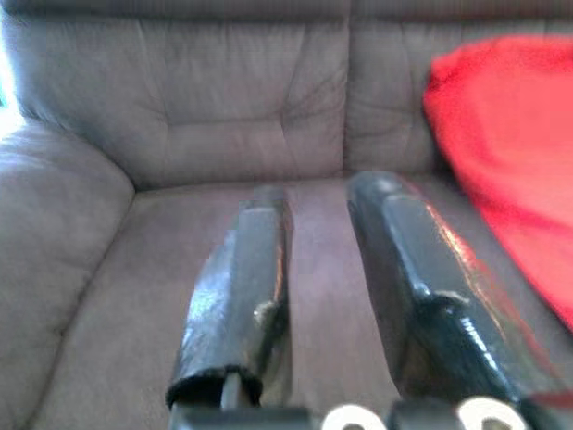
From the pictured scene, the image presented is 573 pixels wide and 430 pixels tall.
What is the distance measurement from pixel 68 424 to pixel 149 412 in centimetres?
7.9

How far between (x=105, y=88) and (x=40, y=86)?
0.377 feet

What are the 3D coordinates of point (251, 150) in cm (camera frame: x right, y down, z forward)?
(-7.1, -12.9, 73.3)

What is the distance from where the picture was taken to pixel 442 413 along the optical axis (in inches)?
2.16

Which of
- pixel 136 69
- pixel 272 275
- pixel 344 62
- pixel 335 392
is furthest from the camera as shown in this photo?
pixel 344 62

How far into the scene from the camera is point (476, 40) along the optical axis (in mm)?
753

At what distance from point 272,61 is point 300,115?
116 mm

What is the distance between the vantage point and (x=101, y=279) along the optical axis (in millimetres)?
510

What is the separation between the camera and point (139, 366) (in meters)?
0.409

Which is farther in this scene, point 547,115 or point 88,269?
point 547,115

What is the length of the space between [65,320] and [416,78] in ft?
2.431

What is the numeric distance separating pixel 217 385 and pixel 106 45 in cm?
74.3

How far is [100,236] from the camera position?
0.559 metres

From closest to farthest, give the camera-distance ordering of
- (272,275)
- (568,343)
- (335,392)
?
(272,275) < (335,392) < (568,343)

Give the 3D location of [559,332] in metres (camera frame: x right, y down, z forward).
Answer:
(0.343, 0.147, 0.468)

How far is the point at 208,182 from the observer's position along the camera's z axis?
2.431 ft

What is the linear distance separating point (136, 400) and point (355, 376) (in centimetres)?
23.8

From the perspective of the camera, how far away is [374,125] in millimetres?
786

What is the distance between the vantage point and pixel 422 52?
74.7cm

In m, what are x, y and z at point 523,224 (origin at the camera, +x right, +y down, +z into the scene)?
(0.357, 0.014, 0.558)

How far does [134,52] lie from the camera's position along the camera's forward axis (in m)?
0.661

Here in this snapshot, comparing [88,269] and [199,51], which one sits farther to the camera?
[199,51]

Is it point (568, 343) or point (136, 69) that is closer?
point (568, 343)
